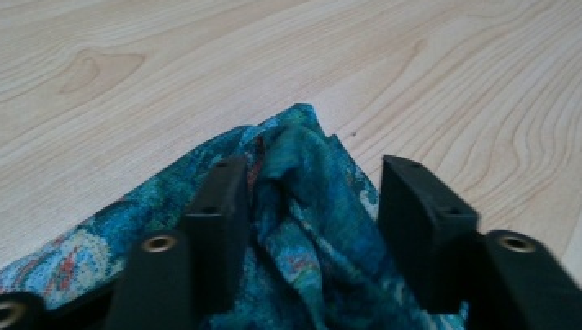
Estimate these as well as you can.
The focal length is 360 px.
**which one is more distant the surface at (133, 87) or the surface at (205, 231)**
The surface at (133, 87).

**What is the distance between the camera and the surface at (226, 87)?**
160 mm.

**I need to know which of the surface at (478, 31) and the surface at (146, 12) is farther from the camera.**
The surface at (478, 31).

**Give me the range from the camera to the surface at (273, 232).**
96 mm.

